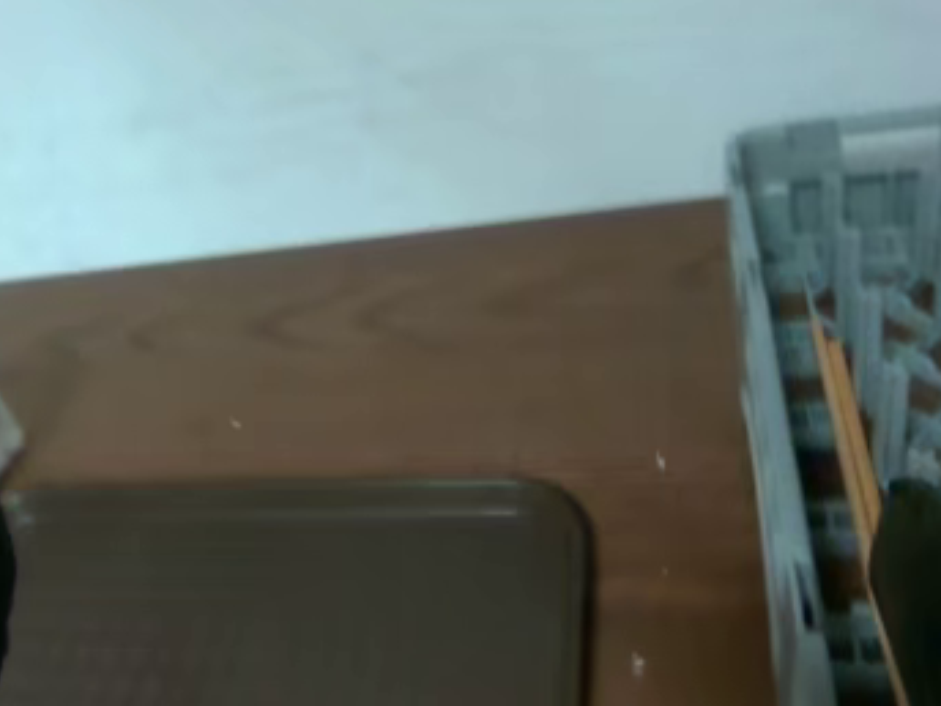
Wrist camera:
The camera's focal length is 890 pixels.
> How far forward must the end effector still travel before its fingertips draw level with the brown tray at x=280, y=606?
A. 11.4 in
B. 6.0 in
A.
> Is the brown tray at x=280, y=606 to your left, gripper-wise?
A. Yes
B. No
A.
